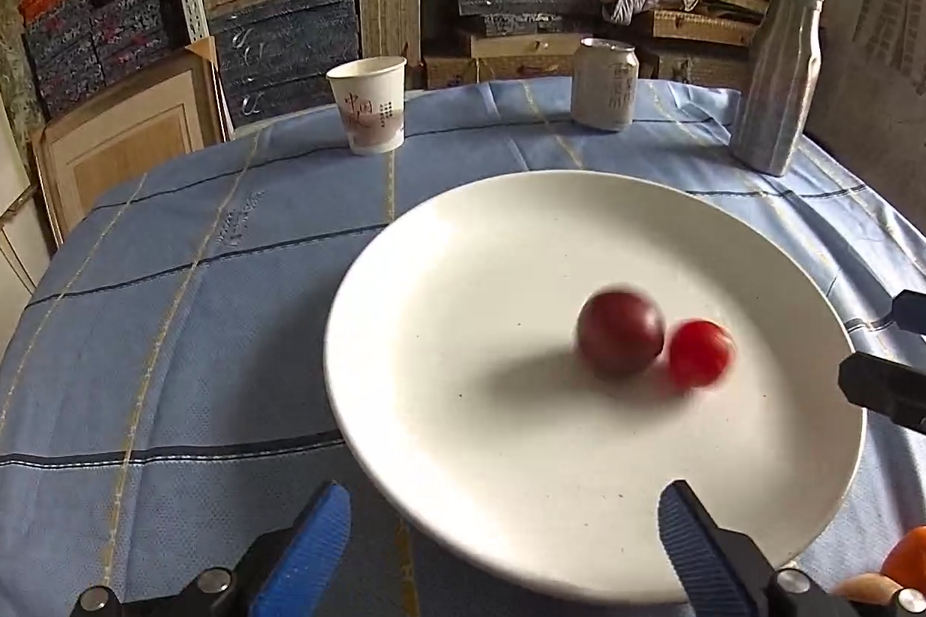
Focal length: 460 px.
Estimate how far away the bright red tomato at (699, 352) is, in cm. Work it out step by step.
True size ≈ 3.0 cm
Opposite edges: (693, 319), (706, 387)
Apparent size = √((706 - 693)² + (387 - 319)²) = 69 px
Distance = focal length · true size / apparent size = 460 · 3.0 / 69 = 20.0 cm
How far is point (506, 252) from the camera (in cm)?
26.3
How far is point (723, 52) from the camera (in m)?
1.036
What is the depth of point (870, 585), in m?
0.117
